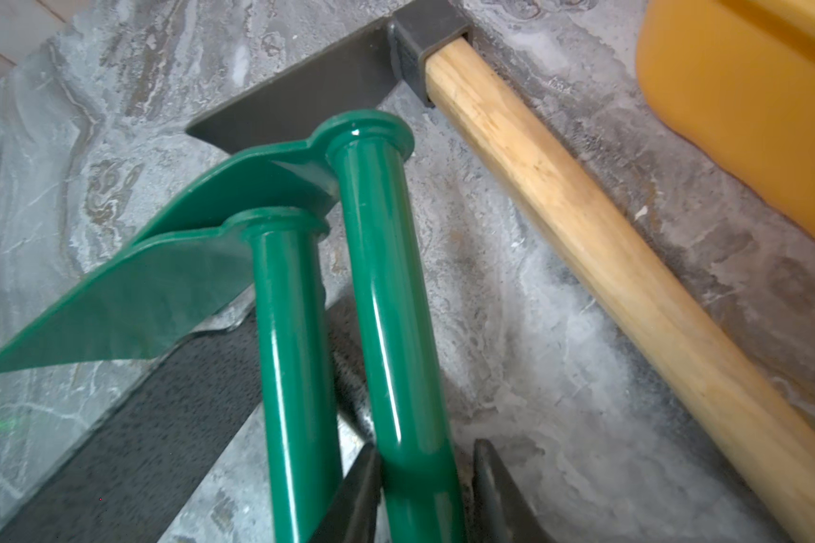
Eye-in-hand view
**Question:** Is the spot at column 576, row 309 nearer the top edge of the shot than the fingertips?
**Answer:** yes

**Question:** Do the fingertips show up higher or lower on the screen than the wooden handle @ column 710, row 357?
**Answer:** lower

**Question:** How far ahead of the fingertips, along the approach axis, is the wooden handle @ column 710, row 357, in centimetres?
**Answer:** about 1.8 centimetres

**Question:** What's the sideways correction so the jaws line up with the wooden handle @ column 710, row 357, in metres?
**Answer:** right 0.089 metres

